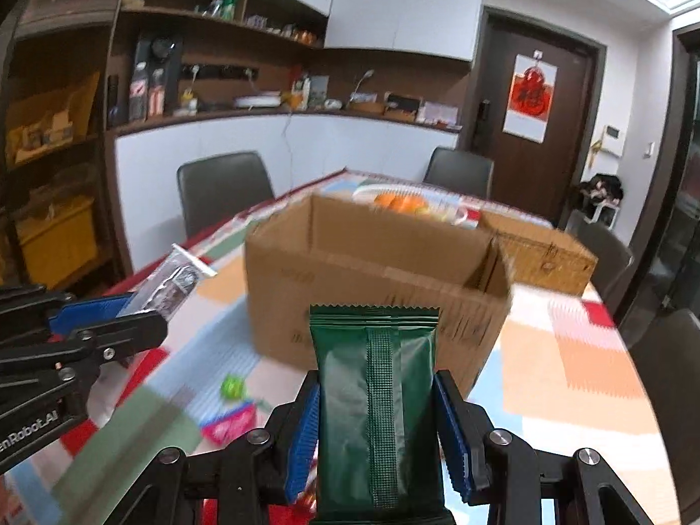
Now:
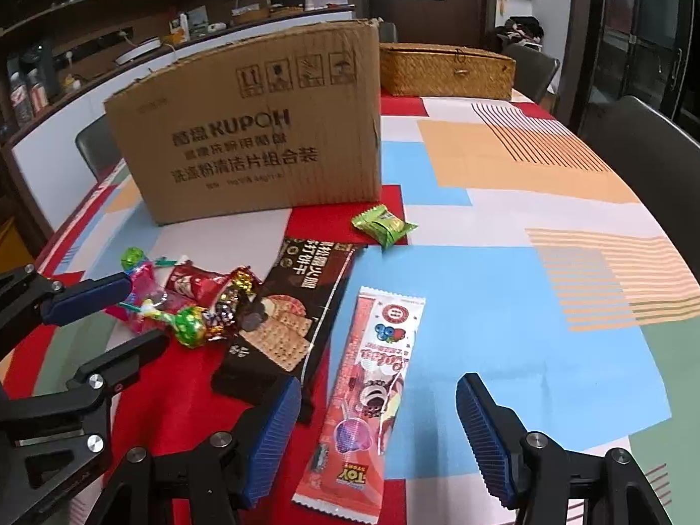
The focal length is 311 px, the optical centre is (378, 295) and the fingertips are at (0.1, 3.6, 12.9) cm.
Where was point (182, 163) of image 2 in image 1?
[306, 330]
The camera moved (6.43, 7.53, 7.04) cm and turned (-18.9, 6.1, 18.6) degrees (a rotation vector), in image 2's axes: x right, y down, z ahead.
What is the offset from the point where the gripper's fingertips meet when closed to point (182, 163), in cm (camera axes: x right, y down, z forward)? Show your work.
Same point in image 1: (306, 330)
Lens distortion: too large to triangulate
Estimated depth ≈ 20.1 cm
Right of the camera ≈ -16.0 cm
Down from the camera ≈ -10.8 cm
Offset = (right, down, depth) − fingertips = (-16.0, -10.8, 20.1) − (0.1, 3.6, 12.9) = (-16.1, -14.4, 7.2) cm
Would the fingertips close on that exact spot? no
